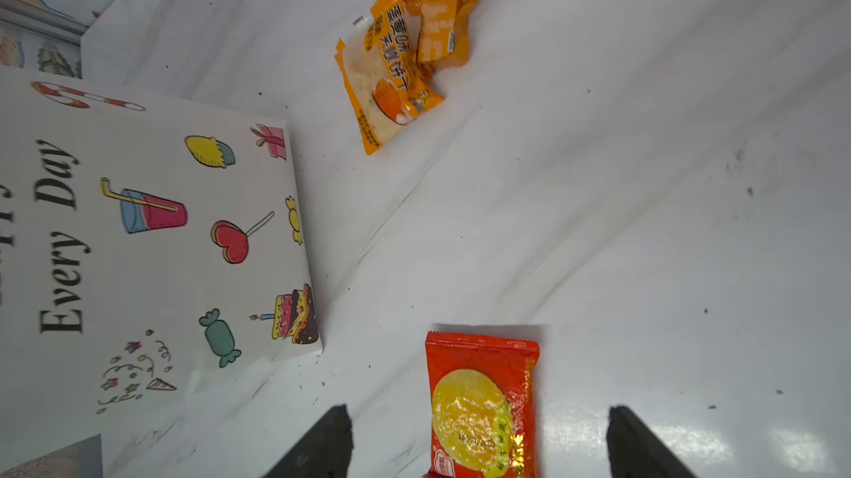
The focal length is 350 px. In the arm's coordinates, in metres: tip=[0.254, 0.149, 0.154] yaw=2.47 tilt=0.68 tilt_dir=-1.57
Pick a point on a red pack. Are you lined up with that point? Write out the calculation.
Red pack: pixel (483, 418)
Going straight down, the gripper lands at: (572, 322)
Offset right in the image ≈ -0.054 m
Offset up in the image ≈ -0.059 m
Image right, in the arm's axes = (cos(yaw), sin(yaw)) = (cos(2.47), sin(2.47)) = (-0.783, 0.622)
Image up, in the arm's axes = (-sin(yaw), cos(yaw)) = (-0.622, -0.783)
Move = offset right × image right + offset up × image up = -0.054 × (-0.783, 0.622) + (-0.059) × (-0.622, -0.783) = (0.079, 0.013) m
Target = tip + move = (0.254, 0.149) + (0.079, 0.013) = (0.333, 0.162) m
Distance to move = √(0.079² + 0.013²) = 0.080 m
Lined up (within 0.02 m)? 0.080 ≥ 0.02, so no
